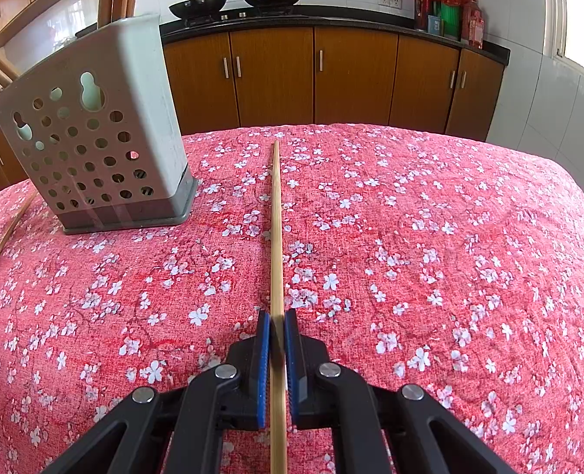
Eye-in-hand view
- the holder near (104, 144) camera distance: 12.6 cm
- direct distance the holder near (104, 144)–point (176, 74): 122.4 cm
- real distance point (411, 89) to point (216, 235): 141.6 cm
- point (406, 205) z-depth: 19.1 cm
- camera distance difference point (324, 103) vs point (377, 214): 103.3 cm
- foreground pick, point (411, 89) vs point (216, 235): Point (216, 235)
